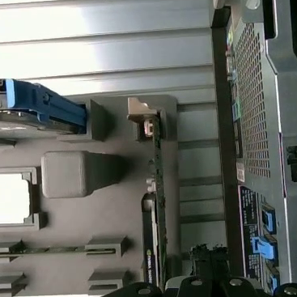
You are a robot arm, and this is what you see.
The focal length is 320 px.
(1) Does the camera see the gpu at pixel [161, 203] at a greater distance than the holder at pixel [64, 236]?
(a) No
(b) Yes
Solution: a
(2) Along the viewing direction, how far away is the surface at [102, 11]?
(a) 0.18 m
(b) 0.35 m
Solution: b
(3) Give the range difference of the surface at [138, 139] relative to the surface at [261, 2].
(a) 0.13 m
(b) 0.27 m
(c) 0.06 m
Solution: a
(4) From where this photo was taken, how far away is the surface at [170, 22]?
(a) 0.16 m
(b) 0.34 m
(c) 0.72 m
(d) 0.08 m
Solution: b
